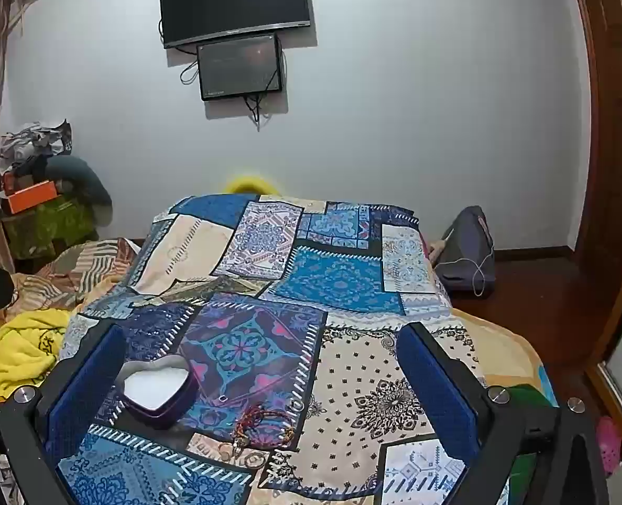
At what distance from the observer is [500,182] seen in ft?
5.18

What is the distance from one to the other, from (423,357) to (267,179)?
5.217ft

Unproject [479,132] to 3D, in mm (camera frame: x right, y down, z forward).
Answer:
(921, -609, 1469)

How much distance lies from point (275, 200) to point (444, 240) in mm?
1043

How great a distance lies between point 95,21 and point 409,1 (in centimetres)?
172.6

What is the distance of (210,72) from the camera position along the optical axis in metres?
1.31

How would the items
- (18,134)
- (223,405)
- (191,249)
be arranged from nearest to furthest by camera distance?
(223,405), (191,249), (18,134)

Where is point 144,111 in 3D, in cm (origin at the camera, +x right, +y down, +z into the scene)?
(-86.7, -75.9, 144.5)

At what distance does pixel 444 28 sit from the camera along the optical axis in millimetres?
1244

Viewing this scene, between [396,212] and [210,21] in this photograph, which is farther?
[210,21]

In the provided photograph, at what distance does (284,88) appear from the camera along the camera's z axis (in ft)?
4.63

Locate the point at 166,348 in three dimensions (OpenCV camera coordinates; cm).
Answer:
(-20.6, 14.4, 42.6)

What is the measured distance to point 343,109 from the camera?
4.775 feet

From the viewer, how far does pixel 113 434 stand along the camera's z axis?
277 mm

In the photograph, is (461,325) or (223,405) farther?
(461,325)

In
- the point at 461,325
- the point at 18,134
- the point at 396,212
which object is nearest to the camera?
the point at 461,325

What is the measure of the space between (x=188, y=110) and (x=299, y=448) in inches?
63.18

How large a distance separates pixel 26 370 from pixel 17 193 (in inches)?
49.76

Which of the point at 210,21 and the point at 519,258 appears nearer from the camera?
the point at 210,21

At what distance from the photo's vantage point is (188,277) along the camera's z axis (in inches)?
28.40

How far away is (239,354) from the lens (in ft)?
1.37

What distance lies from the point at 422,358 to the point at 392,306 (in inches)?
21.13

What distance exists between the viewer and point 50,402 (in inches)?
2.28
